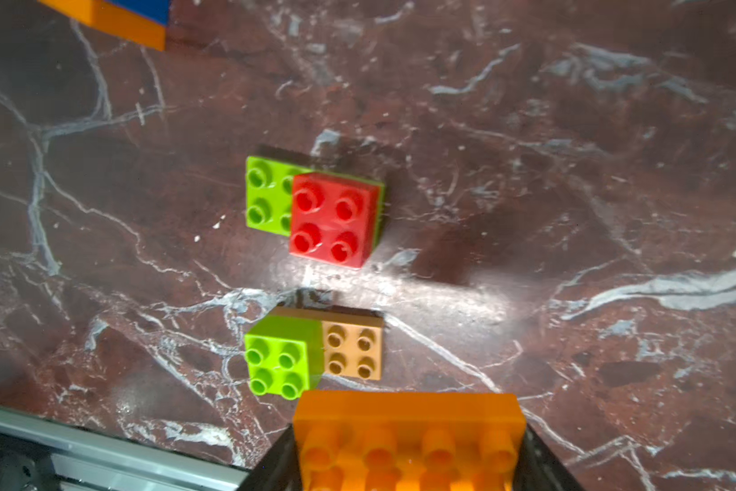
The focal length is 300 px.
Operator: If the true camera distance of the orange oblong lego brick located at x=384, y=446 were mistakenly recorded as the distance of the red square located at x=333, y=213, would the recorded value for the red square located at x=333, y=213 be too high or too low?
Robot: too low
Operator: Which side of the photo, top or bottom, should a crop start from so that the orange oblong lego brick located at x=384, y=446 disappears before the red square located at x=333, y=213?
Robot: bottom
Operator: If a second camera were placed far out along the first camera's view direction, facing back at it, which object would it see as closer, the orange oblong lego brick located at x=384, y=446 or the red square located at x=333, y=213?
Robot: the red square
